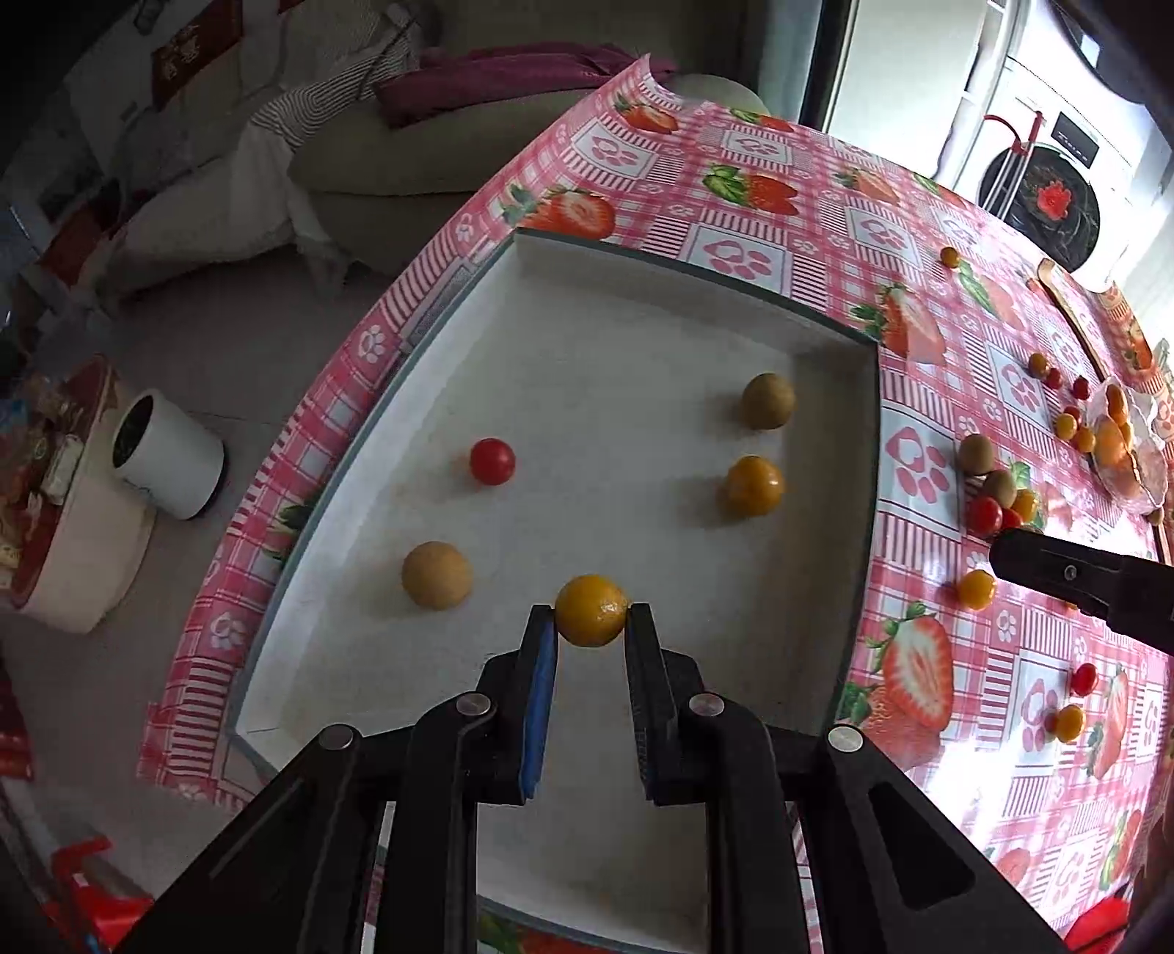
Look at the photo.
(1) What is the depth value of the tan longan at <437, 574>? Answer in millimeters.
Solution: 157 millimeters.
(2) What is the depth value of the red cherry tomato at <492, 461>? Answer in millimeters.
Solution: 181 millimeters.
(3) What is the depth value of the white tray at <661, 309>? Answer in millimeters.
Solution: 235 millimeters.
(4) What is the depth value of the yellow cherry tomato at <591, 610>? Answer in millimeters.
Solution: 116 millimeters.
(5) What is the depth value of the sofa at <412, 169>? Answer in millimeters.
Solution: 635 millimeters.
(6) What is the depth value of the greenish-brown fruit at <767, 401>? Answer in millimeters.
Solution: 189 millimeters.
